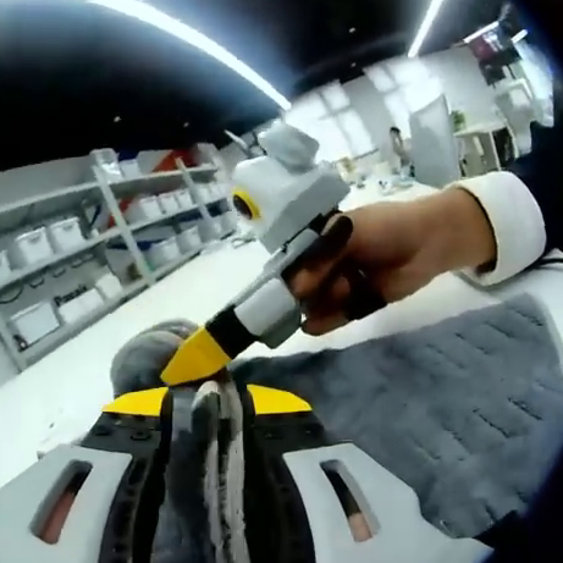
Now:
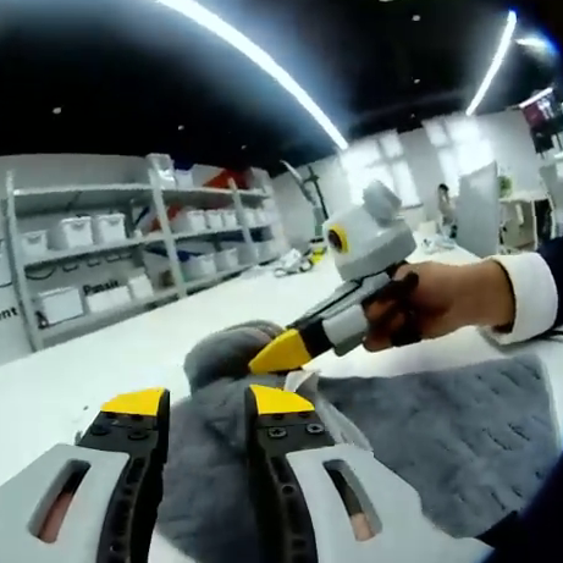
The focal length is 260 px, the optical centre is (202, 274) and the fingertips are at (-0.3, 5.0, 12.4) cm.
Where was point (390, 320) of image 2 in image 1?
[331, 288]
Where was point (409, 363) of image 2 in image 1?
[370, 324]
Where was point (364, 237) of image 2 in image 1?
[275, 193]
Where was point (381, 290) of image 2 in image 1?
[306, 252]
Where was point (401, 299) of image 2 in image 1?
[339, 259]
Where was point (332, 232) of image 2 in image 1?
[236, 197]
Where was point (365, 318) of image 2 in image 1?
[291, 293]
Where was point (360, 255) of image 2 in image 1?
[275, 216]
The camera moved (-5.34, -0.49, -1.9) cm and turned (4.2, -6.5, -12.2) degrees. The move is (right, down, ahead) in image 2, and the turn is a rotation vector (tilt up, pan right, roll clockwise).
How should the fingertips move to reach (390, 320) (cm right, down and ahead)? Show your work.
In image 1: (331, 288)
Lens distortion: too large to triangulate
Estimated depth ~ 18.2 cm
Right of the camera ~ 16.5 cm
Down from the camera ~ 4.1 cm
From the fingertips = (right, down, depth) - fingertips = (16.5, 4.1, 18.2) - (-0.3, 5.0, 12.4) = (16.8, -0.9, 5.8) cm
Is that point where the fingertips would close? no
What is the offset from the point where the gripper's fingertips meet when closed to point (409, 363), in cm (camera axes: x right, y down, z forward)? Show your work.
In image 1: (370, 324)
Lens distortion: too large to triangulate
Estimated depth ~ 19.7 cm
Right of the camera ~ 22.0 cm
Down from the camera ~ 9.5 cm
From the fingertips = (right, down, depth) - fingertips = (22.0, 9.5, 19.7) - (-0.3, 5.0, 12.4) = (22.3, 4.5, 7.3) cm
Is that point where the fingertips would close? no
